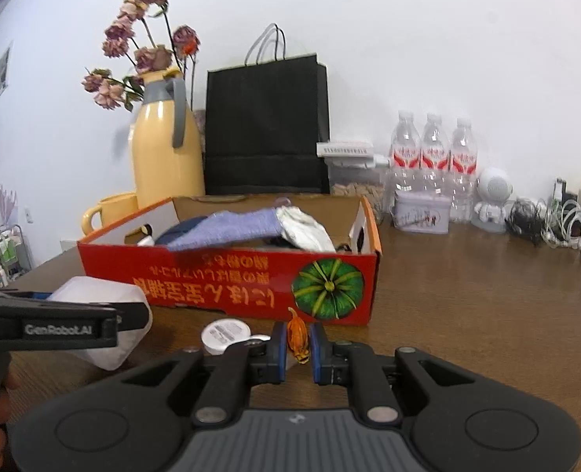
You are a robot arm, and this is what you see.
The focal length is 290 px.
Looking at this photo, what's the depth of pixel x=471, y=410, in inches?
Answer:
Estimated at 1.8 in.
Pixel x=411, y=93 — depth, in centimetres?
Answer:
About 54.2 cm from the camera.
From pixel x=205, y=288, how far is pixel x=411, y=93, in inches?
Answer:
Close to 22.4 in.
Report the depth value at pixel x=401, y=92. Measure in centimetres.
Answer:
It's about 54.7 cm away.
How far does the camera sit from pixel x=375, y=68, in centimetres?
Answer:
I'd estimate 54.6 cm.
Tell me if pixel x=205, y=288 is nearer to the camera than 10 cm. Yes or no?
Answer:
no
